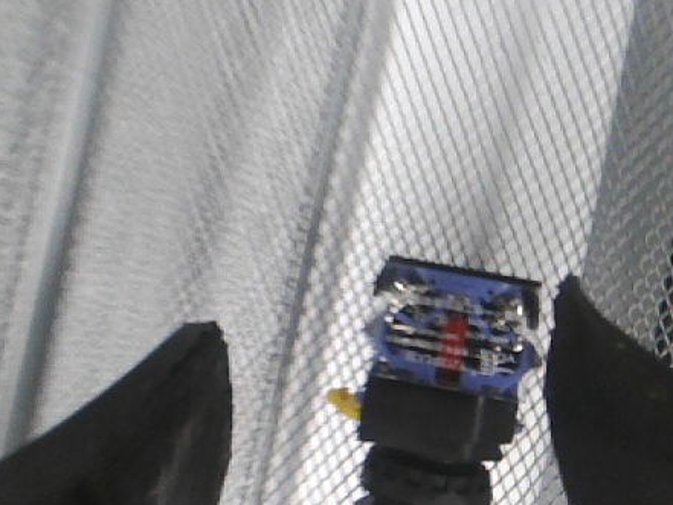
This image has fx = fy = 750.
[request] At what distance from the camera does point (235, 408) appear? Give it in centimetres. Answer in JSON.
[reply] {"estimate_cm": 28.7}
[request] depth check: point (588, 347) vs point (486, 202), which is farther
Answer in JSON.
[reply] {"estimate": "point (486, 202)"}
[request] How far back from the lens is point (492, 408)? Give it in centimetres. Answer in JSON.
[reply] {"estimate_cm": 15.4}
[request] Give me the depth of point (321, 38). Give it in centimetres. Answer in JSON.
[reply] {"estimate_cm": 27.6}
